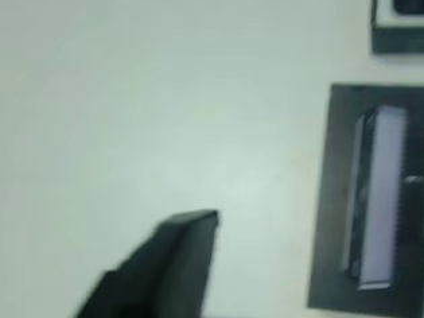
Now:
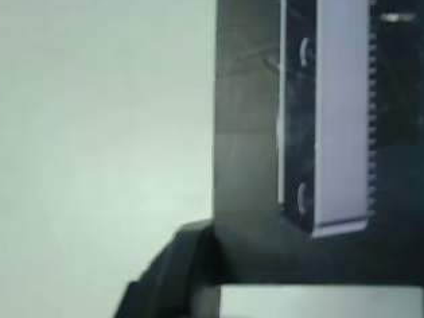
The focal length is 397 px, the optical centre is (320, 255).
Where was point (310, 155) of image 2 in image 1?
moved
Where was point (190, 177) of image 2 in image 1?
[270, 37]
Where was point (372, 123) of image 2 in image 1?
moved
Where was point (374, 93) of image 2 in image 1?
moved
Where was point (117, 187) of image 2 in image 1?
[213, 52]
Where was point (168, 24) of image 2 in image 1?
out of view
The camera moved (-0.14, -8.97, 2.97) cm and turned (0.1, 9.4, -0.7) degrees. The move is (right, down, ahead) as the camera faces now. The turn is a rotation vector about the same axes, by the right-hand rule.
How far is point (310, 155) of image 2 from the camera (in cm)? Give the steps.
Match in image 1: it moved, so can't triangulate
Depth ≈ 9.7 cm
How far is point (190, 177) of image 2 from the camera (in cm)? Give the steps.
Match in image 1: (270, 37)
Lens distortion: small
Corrected for the turn = (270, 37) rotated by (-0.1, -9.4, 0.7) degrees = (205, 29)
Parallax in y = 29 - 177 = -148 px
Pixels from centre = 29 - 255 = -226 px
Depth = (focal length * move down - pixels from centre * move ahead) / parallax = (397 * (-8.97) - (-226) * 2.97) / (-148) = (-3561.09 - (-671.22)) / (-148) = -2889.87 / (-148) = 19.5 cm
